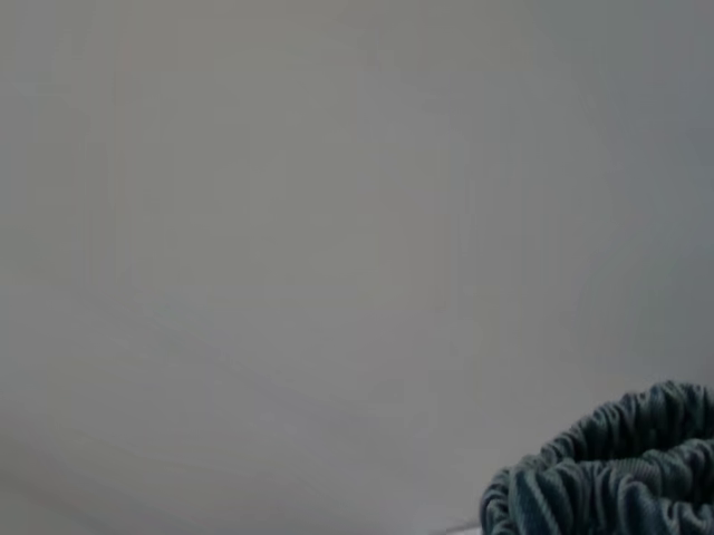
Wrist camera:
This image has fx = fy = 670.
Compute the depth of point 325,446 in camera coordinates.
61.6 centimeters.
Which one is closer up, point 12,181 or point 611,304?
Point 611,304.
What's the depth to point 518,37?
25.6 centimeters.
